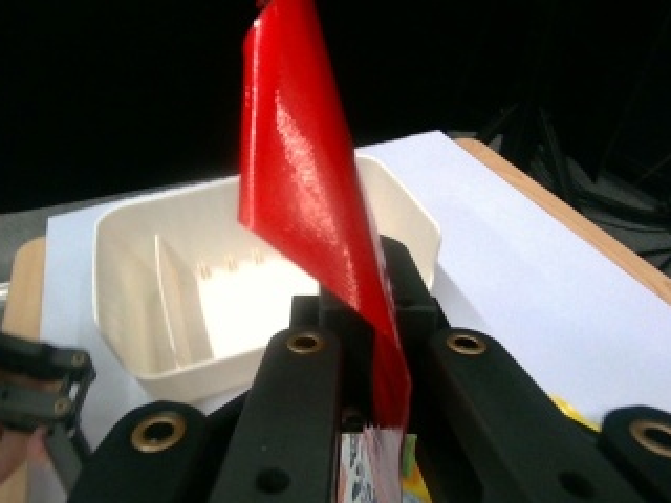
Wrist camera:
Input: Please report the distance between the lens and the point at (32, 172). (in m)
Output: 1.211 m
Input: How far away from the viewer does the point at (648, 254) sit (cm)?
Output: 134.4 cm
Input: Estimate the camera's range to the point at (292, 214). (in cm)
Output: 7.4 cm
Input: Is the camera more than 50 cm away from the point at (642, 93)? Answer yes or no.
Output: yes
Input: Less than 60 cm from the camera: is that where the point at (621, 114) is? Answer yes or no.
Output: no
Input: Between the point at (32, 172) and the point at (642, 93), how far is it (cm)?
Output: 169.7 cm
